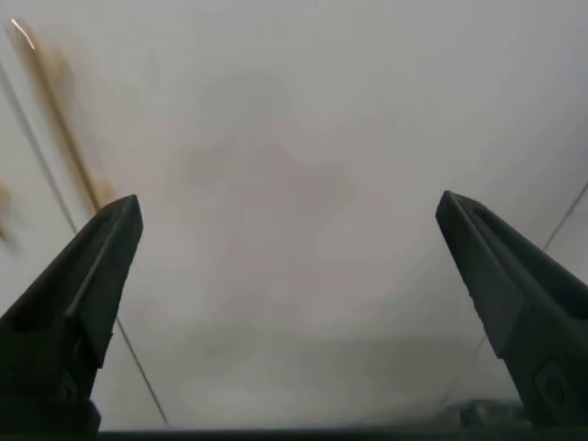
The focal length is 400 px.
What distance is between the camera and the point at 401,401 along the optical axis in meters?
0.558

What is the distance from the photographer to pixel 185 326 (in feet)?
1.317

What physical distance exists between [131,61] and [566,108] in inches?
10.59

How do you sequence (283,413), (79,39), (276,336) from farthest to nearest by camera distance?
(283,413) > (276,336) > (79,39)

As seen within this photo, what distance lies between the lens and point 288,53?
225 millimetres

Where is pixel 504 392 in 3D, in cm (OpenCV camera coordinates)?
(28.8, 23.7, 56.4)

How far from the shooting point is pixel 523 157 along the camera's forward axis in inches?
11.36

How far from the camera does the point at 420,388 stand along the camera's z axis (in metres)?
0.533

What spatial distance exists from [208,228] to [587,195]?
11.47 inches

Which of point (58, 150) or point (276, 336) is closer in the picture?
point (58, 150)

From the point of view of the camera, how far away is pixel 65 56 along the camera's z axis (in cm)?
21.4

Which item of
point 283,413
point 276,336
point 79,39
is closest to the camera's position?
point 79,39

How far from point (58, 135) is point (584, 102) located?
33.1 cm

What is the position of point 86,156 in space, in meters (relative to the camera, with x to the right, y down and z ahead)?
(-0.139, -0.043, 0.257)

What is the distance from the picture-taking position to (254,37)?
0.217 m

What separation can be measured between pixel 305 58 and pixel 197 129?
0.260 feet

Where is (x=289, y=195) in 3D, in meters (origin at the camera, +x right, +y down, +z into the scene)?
(-0.004, -0.018, 0.294)

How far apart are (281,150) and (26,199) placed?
191 millimetres

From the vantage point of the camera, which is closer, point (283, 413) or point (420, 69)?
point (420, 69)

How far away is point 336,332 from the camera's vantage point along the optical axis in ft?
1.395

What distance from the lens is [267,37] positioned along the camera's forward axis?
0.217 metres

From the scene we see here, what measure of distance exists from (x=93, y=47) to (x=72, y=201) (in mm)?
120
